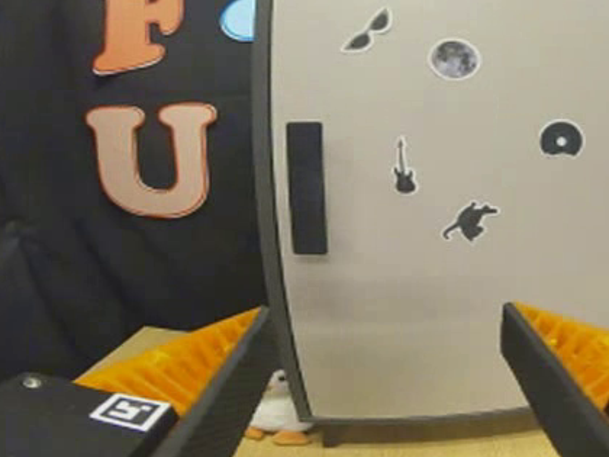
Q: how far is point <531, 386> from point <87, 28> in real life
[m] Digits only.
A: 1.114
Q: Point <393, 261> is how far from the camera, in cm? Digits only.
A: 40.2
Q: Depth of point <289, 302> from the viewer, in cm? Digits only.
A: 43.3
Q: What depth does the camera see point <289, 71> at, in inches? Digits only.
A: 14.4
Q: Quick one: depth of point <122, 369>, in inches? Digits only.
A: 4.3
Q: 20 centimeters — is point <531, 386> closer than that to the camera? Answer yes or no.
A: yes
